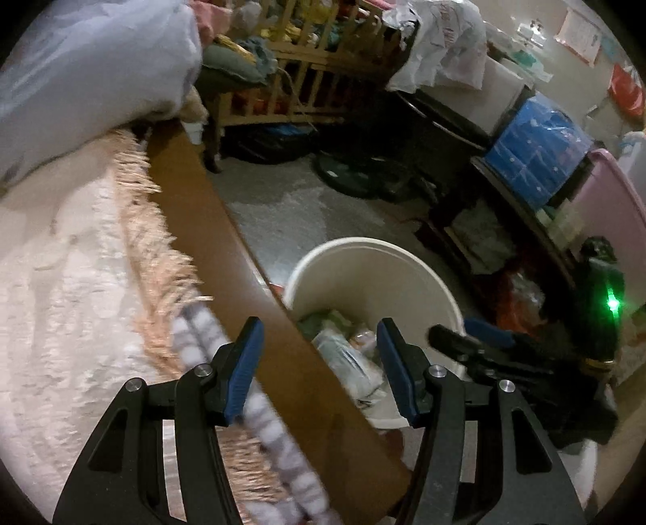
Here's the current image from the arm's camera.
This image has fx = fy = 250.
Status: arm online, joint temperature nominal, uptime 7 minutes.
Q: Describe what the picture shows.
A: A wide-angle view of a messy room shows a fringed cover on a wooden-edged bed, a white bin with rubbish in it, a slatted wooden crib-like frame, and crowded shelves, with black grippers in the foreground.
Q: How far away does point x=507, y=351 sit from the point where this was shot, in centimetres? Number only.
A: 17.0
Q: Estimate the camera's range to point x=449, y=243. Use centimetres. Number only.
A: 89.3
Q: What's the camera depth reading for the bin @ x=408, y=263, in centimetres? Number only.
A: 37.7
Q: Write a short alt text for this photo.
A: Black gripper jaws with blue pads reach over the edge of a bed in a cluttered room.
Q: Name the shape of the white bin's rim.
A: Round
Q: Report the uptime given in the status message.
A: 7 minutes
